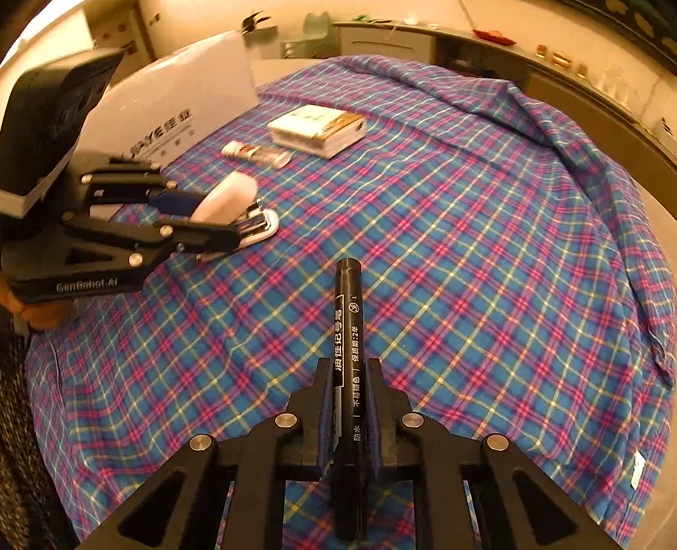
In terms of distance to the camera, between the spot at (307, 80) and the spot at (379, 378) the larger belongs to the spot at (307, 80).
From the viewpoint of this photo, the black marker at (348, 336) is 0.12 meters away.
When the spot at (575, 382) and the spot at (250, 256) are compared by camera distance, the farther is the spot at (250, 256).
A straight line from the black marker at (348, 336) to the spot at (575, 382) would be 0.13 meters long.
